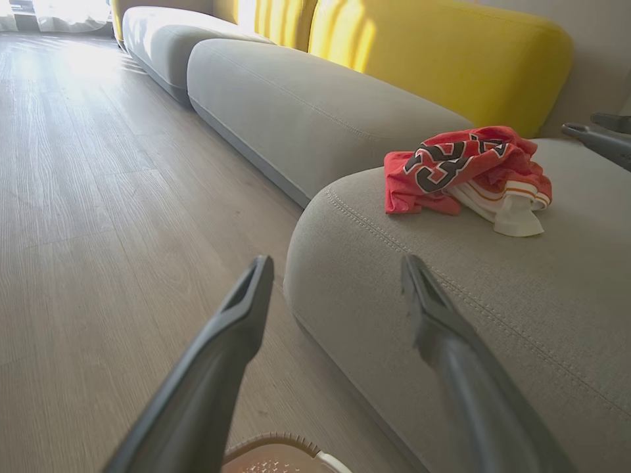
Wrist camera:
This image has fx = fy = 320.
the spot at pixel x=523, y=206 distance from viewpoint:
36.3 cm
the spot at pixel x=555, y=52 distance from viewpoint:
89.0 cm
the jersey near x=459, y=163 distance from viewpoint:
35.9 cm
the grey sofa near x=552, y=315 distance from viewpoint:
30.1 cm
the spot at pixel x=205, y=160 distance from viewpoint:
122.7 cm
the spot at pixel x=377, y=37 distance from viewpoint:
127.2 cm
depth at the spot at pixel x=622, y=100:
96.6 cm
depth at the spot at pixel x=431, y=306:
8.4 cm
